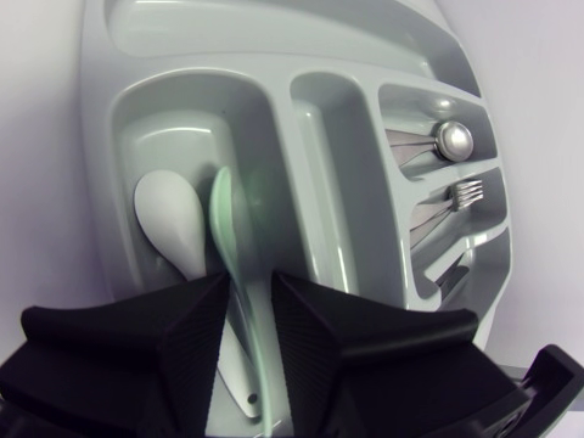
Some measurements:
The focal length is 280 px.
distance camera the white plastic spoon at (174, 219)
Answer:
3.7 inches
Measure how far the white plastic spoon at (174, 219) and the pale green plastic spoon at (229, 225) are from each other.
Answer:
0.9 inches
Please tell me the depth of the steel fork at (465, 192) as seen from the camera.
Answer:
9.9 inches
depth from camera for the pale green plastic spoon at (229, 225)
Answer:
4.2 inches
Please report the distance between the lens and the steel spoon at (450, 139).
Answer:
9.4 inches
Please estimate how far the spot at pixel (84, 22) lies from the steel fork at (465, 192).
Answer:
12.9 inches
